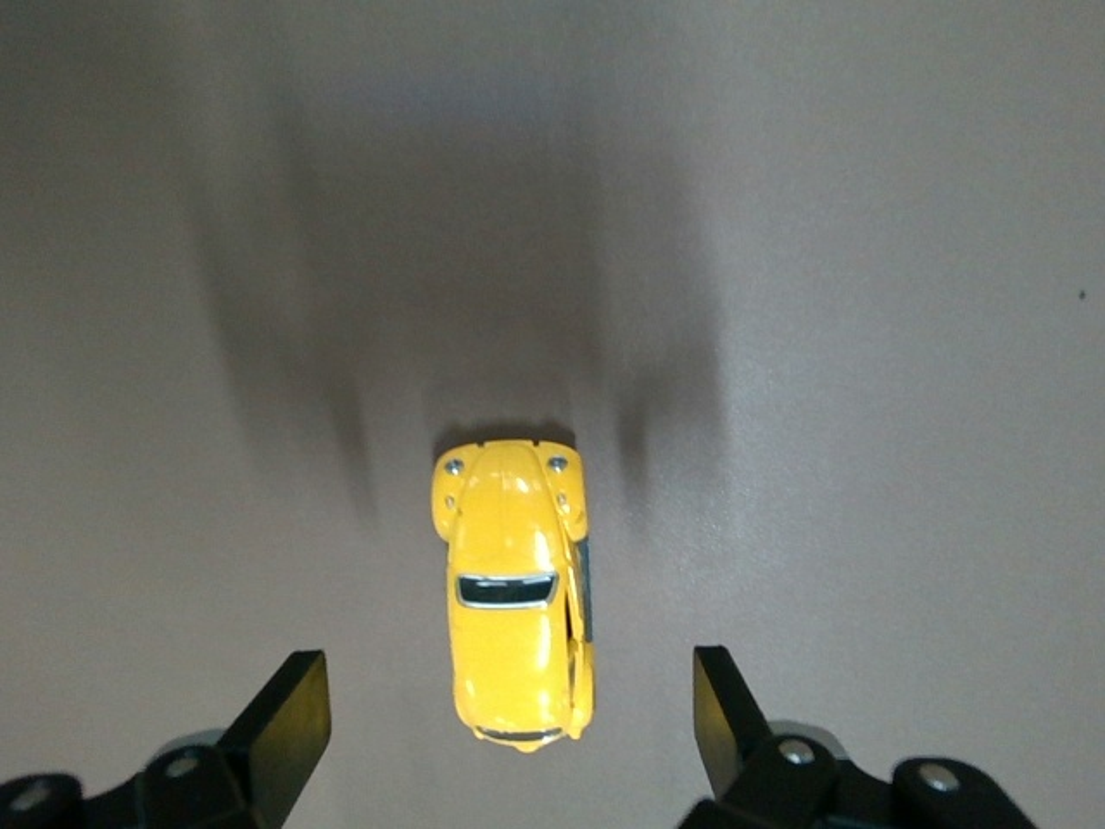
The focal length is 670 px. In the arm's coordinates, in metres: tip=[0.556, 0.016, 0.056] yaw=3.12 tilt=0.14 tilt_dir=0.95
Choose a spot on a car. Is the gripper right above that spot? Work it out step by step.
Car: pixel (513, 589)
Spot straight below the gripper: (520, 628)
Offset right in the picture ≈ -0.002 m
Offset up in the picture ≈ 0.011 m
Picture right, in the arm's axes = (cos(yaw), sin(yaw)) = (cos(3.12), sin(3.12)) = (-1.000, 0.022)
Picture up, in the arm's axes = (-sin(yaw), cos(yaw)) = (-0.022, -1.000)
Move = offset right × picture right + offset up × picture up = -0.002 × (-1.000, 0.022) + 0.011 × (-0.022, -1.000) = (0.002, -0.011) m
Goal = tip + move = (0.556, 0.016) + (0.002, -0.011) = (0.558, 0.005) m
Length of the move = √(0.002² + (-0.011)²) = 0.011 m
Lined up (within 0.02 m)? 0.011 < 0.02, so yes
